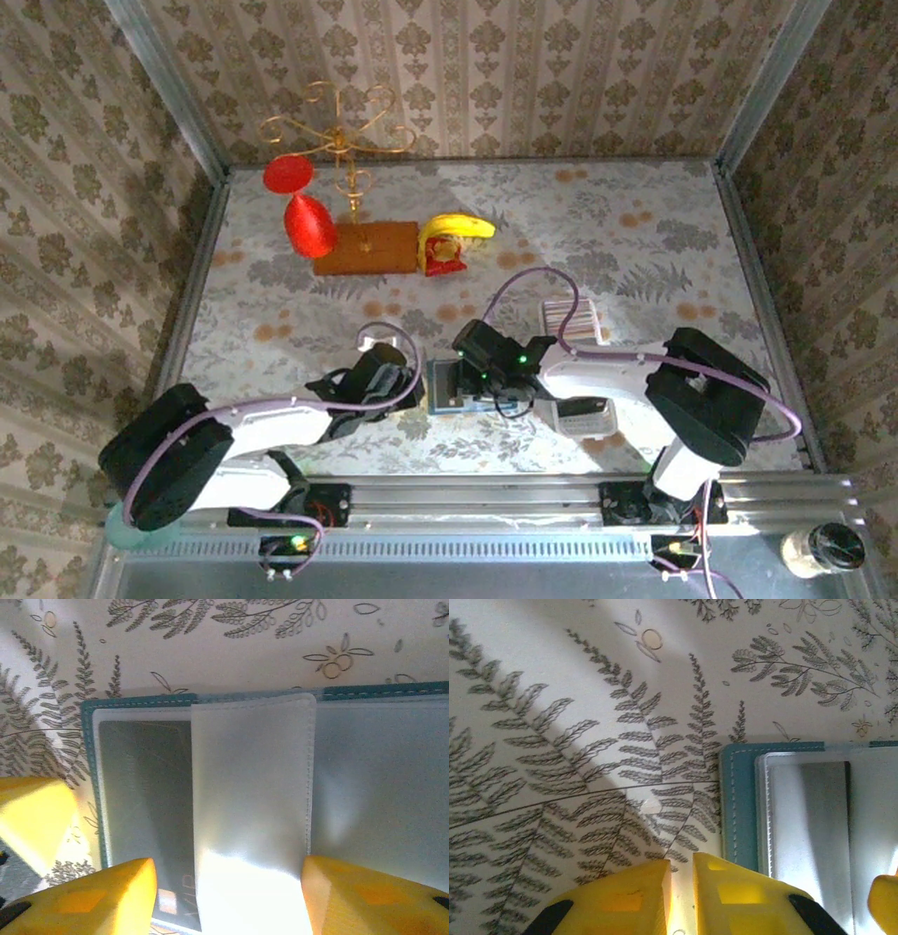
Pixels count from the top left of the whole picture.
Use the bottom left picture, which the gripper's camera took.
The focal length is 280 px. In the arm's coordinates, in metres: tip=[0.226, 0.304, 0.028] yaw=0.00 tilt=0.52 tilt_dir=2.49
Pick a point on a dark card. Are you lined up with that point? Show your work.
Dark card: pixel (140, 796)
Spot straight below the gripper: (238, 860)
Error right in the picture ≈ -0.047 m
Error up in the picture ≈ 0.019 m
Picture right, in the arm's axes = (cos(yaw), sin(yaw)) = (cos(0.00), sin(0.00)) = (1.000, 0.000)
Picture up, in the arm's axes = (-sin(yaw), cos(yaw)) = (0.000, 1.000)
Move = error right × picture right + error up × picture up = -0.047 × (1.000, 0.000) + 0.019 × (0.000, 1.000) = (-0.047, 0.019) m
Goal = tip + move = (0.226, 0.304) + (-0.047, 0.019) = (0.179, 0.323) m
Length of the move = √((-0.047)² + 0.019²) = 0.051 m
Lined up (within 0.02 m)? 0.051 ≥ 0.02, so no
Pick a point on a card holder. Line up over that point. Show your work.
Card holder: pixel (147, 781)
Spot straight below the gripper: (238, 860)
Error right in the picture ≈ -0.042 m
Error up in the picture ≈ 0.026 m
Picture right, in the arm's axes = (cos(yaw), sin(yaw)) = (cos(0.00), sin(0.00)) = (1.000, 0.000)
Picture up, in the arm's axes = (-sin(yaw), cos(yaw)) = (0.000, 1.000)
Move = error right × picture right + error up × picture up = -0.042 × (1.000, 0.000) + 0.026 × (0.000, 1.000) = (-0.042, 0.026) m
Goal = tip + move = (0.226, 0.304) + (-0.042, 0.026) = (0.184, 0.330) m
Length of the move = √((-0.042)² + 0.026²) = 0.049 m
Lined up already (within 0.02 m)? 0.049 ≥ 0.02, so no
